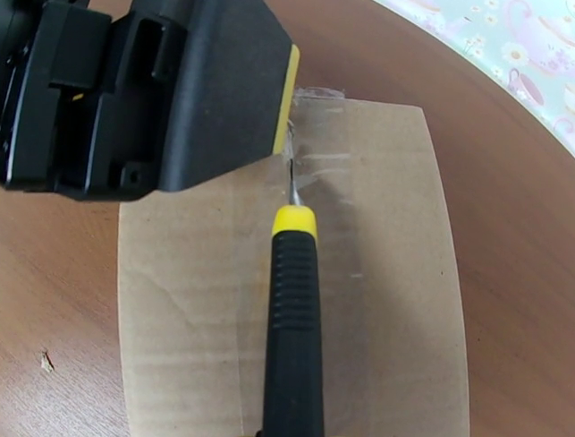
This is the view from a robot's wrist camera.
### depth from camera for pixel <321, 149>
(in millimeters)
The camera sees pixel <321, 149> at a depth of 150 millimeters.

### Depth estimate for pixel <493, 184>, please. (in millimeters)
Measured from the camera, pixel <493, 184> is 356 millimeters away.

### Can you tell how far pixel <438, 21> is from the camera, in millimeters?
Pixel <438, 21> is at a depth of 424 millimeters.

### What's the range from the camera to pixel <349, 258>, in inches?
From the lens, pixel <349, 258> is about 5.3 inches away.

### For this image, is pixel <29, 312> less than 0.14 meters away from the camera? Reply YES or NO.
NO

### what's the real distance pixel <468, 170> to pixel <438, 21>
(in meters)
The real-world distance between pixel <468, 170> and pixel <438, 21> is approximately 0.233 meters.

